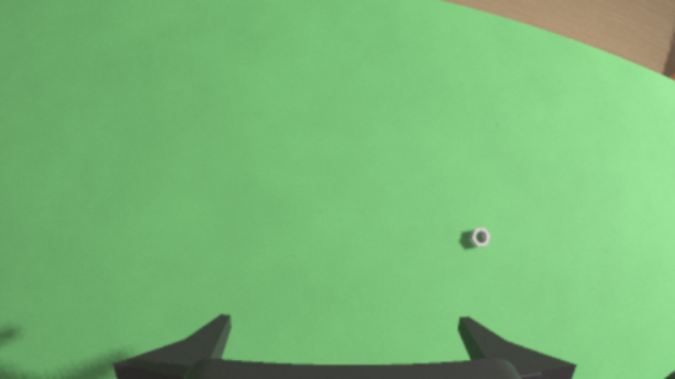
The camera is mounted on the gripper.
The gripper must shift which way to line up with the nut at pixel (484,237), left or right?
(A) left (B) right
B
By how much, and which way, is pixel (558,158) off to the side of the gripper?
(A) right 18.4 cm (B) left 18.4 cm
A
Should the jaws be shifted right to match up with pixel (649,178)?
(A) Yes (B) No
A
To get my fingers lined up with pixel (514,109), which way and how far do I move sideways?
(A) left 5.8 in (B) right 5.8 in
B
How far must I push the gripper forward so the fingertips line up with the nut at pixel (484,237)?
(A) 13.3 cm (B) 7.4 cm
A
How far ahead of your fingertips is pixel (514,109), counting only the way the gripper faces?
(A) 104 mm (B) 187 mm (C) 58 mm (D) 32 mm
B
